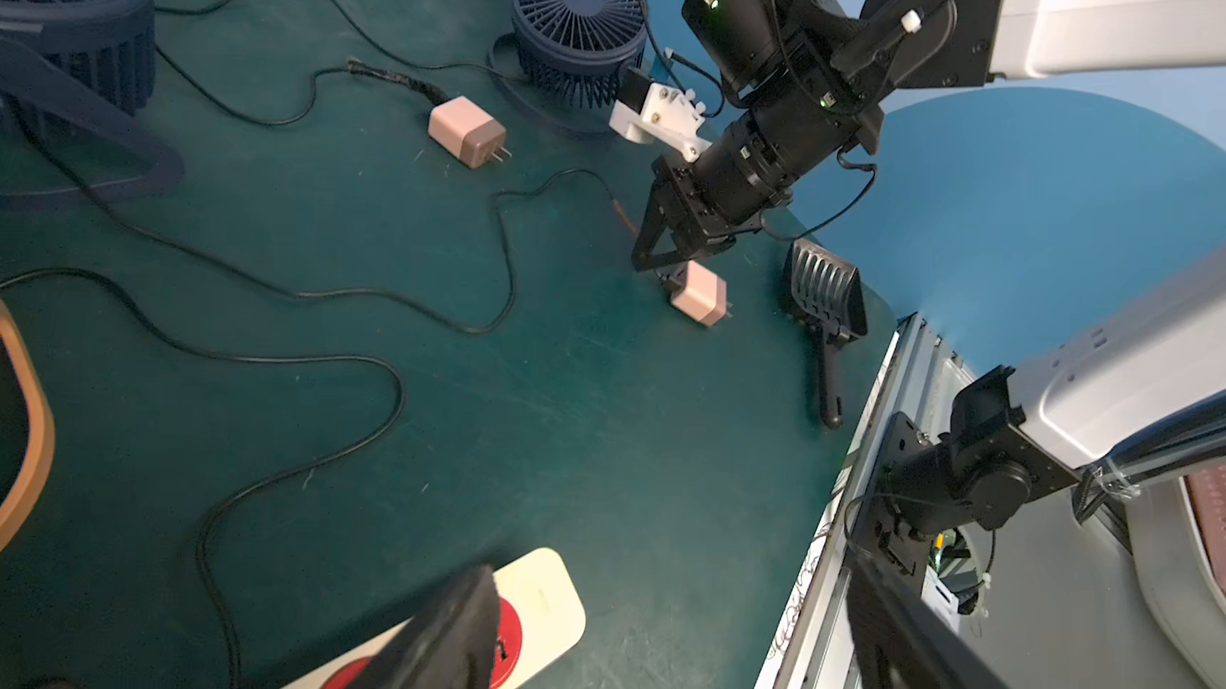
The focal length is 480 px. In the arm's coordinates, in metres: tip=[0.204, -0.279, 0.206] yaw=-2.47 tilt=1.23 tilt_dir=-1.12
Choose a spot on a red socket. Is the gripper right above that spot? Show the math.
Red socket: at (511, 637)
Where the gripper would land: (462, 654)
Gap right in the picture ≈ 0.015 m
Gap up in the picture ≈ 0.005 m
Picture right, in the arm's axes = (cos(yaw), sin(yaw)) = (cos(-2.47), sin(-2.47)) = (-0.783, -0.622)
Picture up, in the arm's axes = (-sin(yaw), cos(yaw)) = (0.622, -0.783)
Move = gap right * picture right + gap up * picture up = 0.015 * (-0.783, -0.622) + 0.005 * (0.622, -0.783) = (-0.009, -0.013) m
Goal = tip + move = (0.204, -0.279) + (-0.009, -0.013) = (0.195, -0.292) m
Distance to move = sqrt((-0.009)^2 + (-0.013)^2) = 0.016 m
Lined up (within 0.02 m)? 0.016 < 0.02, so yes
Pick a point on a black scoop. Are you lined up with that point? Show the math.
Black scoop: at (823, 286)
Where the gripper would land: (462, 654)
Gap right in the picture ≈ 0.278 m
Gap up in the picture ≈ 0.303 m
Picture right, in the arm's axes = (cos(yaw), sin(yaw)) = (cos(-2.47), sin(-2.47)) = (-0.783, -0.622)
Picture up, in the arm's axes = (-sin(yaw), cos(yaw)) = (0.622, -0.783)
Move = gap right * picture right + gap up * picture up = 0.278 * (-0.783, -0.622) + 0.303 * (0.622, -0.783) = (-0.029, -0.410) m
Goal = tip + move = (0.204, -0.279) + (-0.029, -0.410) = (0.175, -0.689) m
Distance to move = sqrt((-0.029)^2 + (-0.410)^2) = 0.411 m
Lined up (within 0.02 m)? 0.411 >= 0.02, so no
